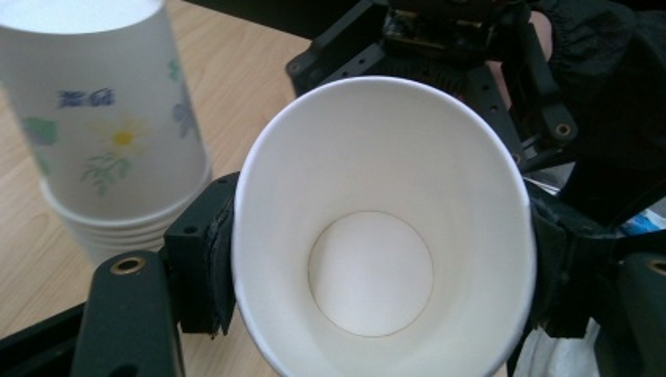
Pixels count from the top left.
The surface at (277, 230) has a depth from the camera of 9.6 centimeters.
Of the surface at (126, 201) and the surface at (226, 263), nearest the camera position is the surface at (226, 263).
Of the surface at (467, 204) and the surface at (241, 352), the shallower in depth is the surface at (467, 204).
The distance separating the surface at (126, 201) and the surface at (226, 263) is roughly 8.9 centimeters.
